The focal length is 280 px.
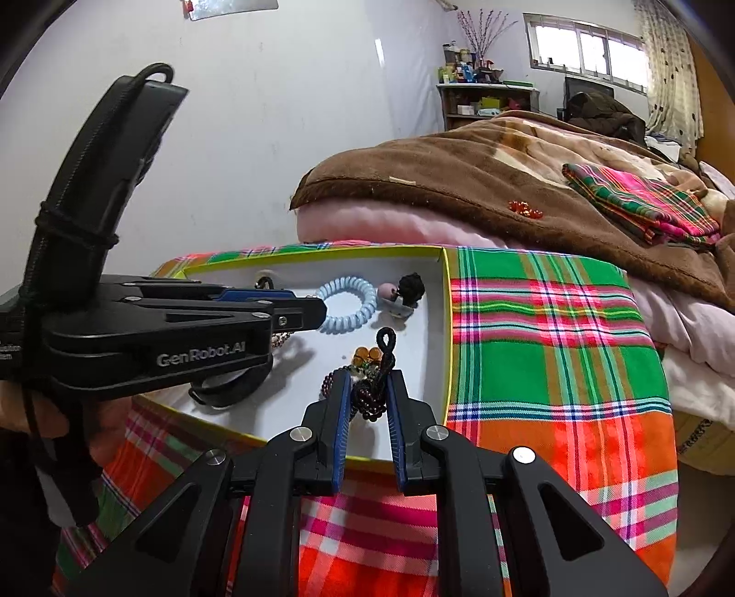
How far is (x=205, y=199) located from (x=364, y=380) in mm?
979

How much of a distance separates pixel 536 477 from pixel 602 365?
0.446 feet

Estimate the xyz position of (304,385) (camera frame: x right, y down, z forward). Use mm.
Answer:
(-38, 49, 171)

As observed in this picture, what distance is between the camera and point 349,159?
17.20 inches

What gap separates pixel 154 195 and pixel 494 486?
3.339 ft

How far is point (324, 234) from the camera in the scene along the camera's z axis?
0.438m

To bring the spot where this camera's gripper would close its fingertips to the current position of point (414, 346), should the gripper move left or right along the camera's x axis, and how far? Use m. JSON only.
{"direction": "right", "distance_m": 0.030}

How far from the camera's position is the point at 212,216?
0.865m

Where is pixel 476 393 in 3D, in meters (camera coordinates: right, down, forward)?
(0.062, 0.048, 0.144)

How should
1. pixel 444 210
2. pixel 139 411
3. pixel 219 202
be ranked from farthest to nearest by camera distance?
pixel 219 202 > pixel 444 210 > pixel 139 411

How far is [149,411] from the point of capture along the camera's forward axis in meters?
0.171

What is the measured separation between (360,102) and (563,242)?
1.343 metres

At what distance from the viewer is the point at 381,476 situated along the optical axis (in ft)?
0.401

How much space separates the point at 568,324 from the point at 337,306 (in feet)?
0.573

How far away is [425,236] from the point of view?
0.342 m

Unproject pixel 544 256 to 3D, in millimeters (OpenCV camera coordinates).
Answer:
(163, -48, 218)

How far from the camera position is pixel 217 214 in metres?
0.873

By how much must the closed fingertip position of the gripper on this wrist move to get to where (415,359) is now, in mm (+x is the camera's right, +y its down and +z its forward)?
(29, -5, 40)

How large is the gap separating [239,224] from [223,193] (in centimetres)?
14.1

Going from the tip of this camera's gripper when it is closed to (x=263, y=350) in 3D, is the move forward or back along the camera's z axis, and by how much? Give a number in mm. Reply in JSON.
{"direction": "back", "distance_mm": 30}

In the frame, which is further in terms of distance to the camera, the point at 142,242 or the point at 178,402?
the point at 142,242

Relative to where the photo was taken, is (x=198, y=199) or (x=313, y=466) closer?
(x=313, y=466)

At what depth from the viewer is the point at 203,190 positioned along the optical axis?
2.622 ft

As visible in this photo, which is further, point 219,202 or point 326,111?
point 326,111

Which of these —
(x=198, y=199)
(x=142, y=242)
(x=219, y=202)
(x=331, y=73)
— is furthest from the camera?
(x=331, y=73)

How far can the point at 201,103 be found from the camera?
64.4 centimetres

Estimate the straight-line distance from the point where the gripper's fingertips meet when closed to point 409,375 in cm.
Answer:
4.2
